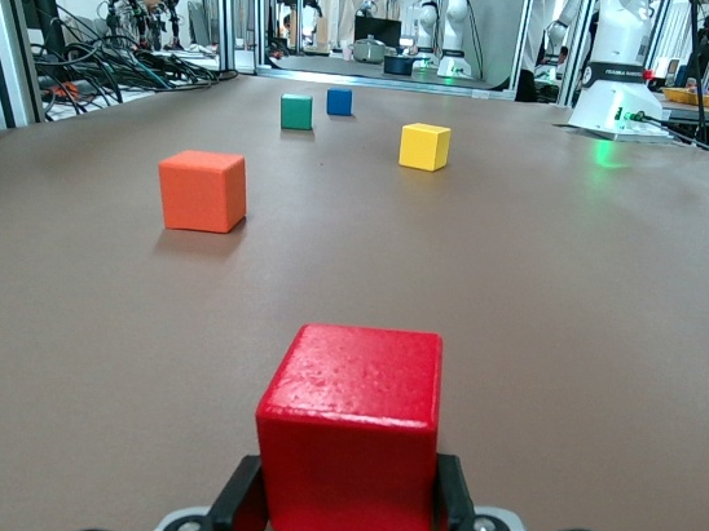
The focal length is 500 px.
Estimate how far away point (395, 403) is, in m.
0.138
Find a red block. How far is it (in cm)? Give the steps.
Pixel: (348, 408)
Endpoints: (258, 428), (436, 442)
Size in pixels = sqrt((436 - 258)^2 + (442 - 428)^2) = 179 px
Real size: about 4.8 cm
Depth = focal length * real size / size in pixels = 500 * 4.8 / 179 = 13.4 cm
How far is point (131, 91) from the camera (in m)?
1.129
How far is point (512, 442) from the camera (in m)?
0.202
